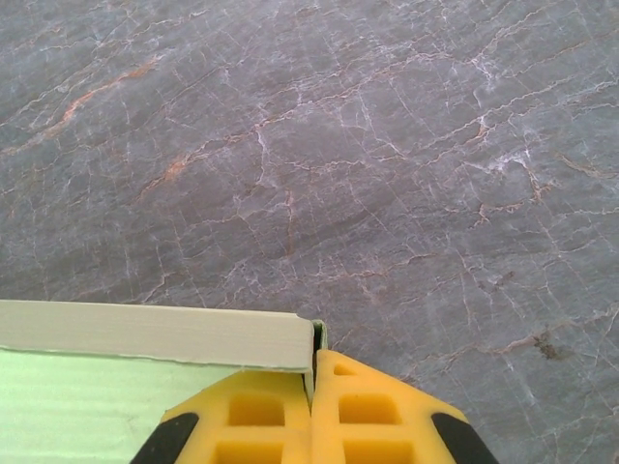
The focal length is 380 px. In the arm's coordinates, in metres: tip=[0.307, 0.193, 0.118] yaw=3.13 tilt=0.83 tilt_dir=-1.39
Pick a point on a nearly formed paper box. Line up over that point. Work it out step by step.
Nearly formed paper box: at (93, 372)
Spot straight below the gripper: (358, 370)
Offset right in the image ≈ -0.055 m
Offset up in the image ≈ -0.001 m
Image right, in the arm's axes = (cos(yaw), sin(yaw)) = (cos(3.13), sin(3.13)) = (-1.000, 0.012)
Image up, in the arm's axes = (-sin(yaw), cos(yaw)) = (-0.012, -1.000)
Move = offset right · image right + offset up · image up = -0.055 · (-1.000, 0.012) + (-0.001) · (-0.012, -1.000) = (0.055, 0.000) m
Goal = tip + move = (0.307, 0.193) + (0.055, 0.000) = (0.362, 0.193) m
Distance to move = √(0.055² + 0.000²) = 0.055 m
Lined up before the move (within 0.02 m)? 0.055 ≥ 0.02, so no
